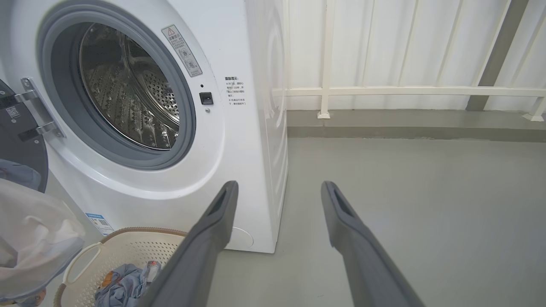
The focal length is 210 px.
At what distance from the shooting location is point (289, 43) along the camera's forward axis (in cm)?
105.1

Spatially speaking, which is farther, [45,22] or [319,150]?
[319,150]

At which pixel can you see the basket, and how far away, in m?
(136,247), 0.548 m

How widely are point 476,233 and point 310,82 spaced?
90.3 centimetres

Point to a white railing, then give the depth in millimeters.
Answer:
(383, 91), 1060 millimeters

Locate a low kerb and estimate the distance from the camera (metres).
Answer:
[409, 124], 1.060 metres

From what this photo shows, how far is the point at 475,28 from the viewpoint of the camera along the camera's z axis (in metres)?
0.895

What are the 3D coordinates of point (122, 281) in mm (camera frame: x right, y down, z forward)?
(-351, 304, 477)

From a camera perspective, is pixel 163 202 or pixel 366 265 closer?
pixel 366 265

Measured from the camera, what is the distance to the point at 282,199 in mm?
702

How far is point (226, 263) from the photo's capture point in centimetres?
56.6

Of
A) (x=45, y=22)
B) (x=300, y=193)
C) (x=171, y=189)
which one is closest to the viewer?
(x=45, y=22)

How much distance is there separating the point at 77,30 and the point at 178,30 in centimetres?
22.1

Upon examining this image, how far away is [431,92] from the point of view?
40.13 inches

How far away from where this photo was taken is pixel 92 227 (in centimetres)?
69.8

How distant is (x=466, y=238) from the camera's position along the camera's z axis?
0.566m

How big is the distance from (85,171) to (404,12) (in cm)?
130.0

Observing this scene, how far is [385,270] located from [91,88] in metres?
0.651

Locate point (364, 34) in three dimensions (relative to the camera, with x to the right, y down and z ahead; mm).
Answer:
(436, -553, 994)

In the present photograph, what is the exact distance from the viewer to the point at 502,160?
2.758 feet
